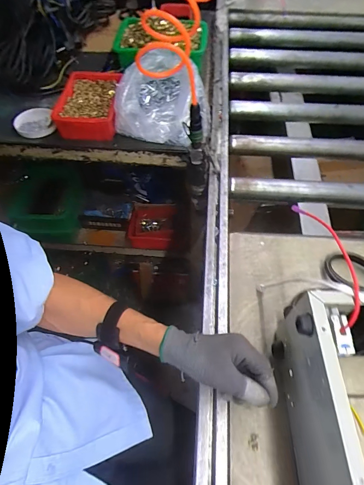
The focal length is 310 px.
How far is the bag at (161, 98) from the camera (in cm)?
71.0
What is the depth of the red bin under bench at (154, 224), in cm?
100.6
